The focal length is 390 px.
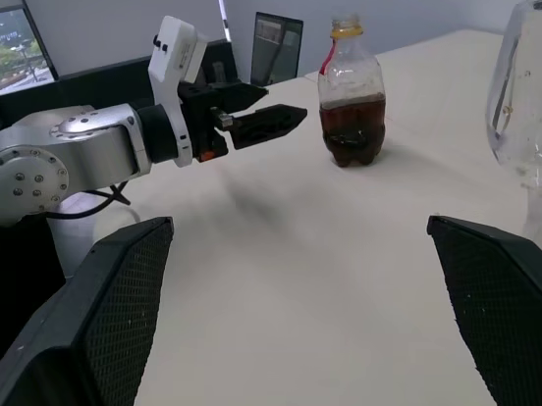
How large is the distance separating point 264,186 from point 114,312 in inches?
14.08

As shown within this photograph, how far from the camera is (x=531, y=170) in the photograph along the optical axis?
0.19 m

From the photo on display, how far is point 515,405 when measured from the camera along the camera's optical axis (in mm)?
72

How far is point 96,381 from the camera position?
60mm

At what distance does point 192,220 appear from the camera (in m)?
0.39

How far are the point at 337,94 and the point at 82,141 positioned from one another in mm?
240

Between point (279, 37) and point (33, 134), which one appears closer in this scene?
point (33, 134)

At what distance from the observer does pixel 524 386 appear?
2.72 inches

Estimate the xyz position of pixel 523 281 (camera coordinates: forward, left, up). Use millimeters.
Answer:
(69, -44, -14)

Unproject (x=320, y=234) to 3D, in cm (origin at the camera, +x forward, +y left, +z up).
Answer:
(34.0, -4.3, -2.8)

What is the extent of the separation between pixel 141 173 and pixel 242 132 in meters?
0.09

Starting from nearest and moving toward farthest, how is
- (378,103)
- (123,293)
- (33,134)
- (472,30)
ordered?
(123,293) → (33,134) → (378,103) → (472,30)

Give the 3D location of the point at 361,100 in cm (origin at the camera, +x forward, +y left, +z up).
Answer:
(38.8, -9.1, 10.3)

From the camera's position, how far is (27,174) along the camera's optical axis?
0.900 feet

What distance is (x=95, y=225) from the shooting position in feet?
1.35

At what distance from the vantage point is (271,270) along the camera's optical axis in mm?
314

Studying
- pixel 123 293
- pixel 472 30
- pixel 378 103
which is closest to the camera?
pixel 123 293

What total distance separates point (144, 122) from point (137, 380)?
27.4 centimetres

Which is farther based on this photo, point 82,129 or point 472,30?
point 472,30

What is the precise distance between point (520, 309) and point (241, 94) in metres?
0.31

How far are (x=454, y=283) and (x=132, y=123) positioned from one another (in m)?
0.28

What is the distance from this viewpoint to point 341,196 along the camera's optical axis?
38.3cm
